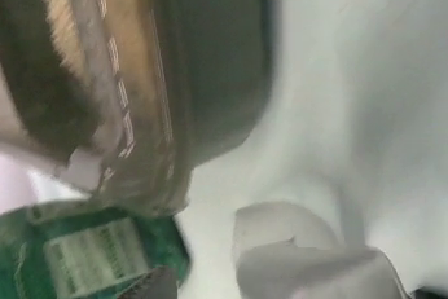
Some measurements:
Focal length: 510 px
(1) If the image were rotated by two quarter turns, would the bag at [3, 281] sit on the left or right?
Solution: right
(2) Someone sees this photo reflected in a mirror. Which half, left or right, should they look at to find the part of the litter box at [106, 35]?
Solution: right
